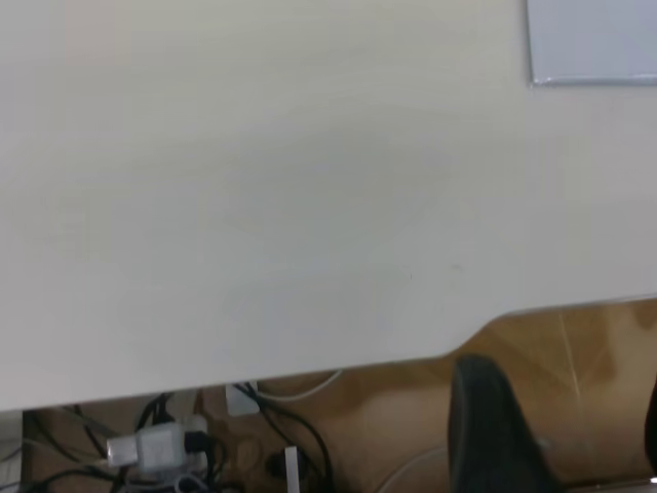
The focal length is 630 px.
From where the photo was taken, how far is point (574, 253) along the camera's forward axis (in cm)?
46.7

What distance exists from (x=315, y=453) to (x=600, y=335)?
63.7cm

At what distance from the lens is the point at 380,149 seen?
48.8cm

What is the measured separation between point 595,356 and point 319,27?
1054 mm

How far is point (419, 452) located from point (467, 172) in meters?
0.880

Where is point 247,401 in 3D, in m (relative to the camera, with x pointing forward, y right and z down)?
(1.263, -0.176, 0.295)

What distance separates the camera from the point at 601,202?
475 mm

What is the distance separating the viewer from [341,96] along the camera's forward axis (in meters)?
0.498

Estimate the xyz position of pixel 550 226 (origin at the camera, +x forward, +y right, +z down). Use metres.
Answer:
(0.472, 0.161, -0.021)

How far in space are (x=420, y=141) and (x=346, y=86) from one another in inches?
2.90

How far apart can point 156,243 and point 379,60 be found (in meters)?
0.226

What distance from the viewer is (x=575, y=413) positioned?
4.230 feet

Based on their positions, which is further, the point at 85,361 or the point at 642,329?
the point at 642,329

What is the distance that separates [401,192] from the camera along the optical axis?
480 mm

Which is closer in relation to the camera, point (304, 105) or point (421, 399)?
point (304, 105)

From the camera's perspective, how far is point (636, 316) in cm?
133.0

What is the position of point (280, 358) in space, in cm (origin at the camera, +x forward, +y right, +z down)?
(45.3, -4.0, 7.6)

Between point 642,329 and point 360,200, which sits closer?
point 360,200

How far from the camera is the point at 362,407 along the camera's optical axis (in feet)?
4.122

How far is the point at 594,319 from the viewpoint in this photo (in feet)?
4.372

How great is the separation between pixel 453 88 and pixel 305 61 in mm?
119
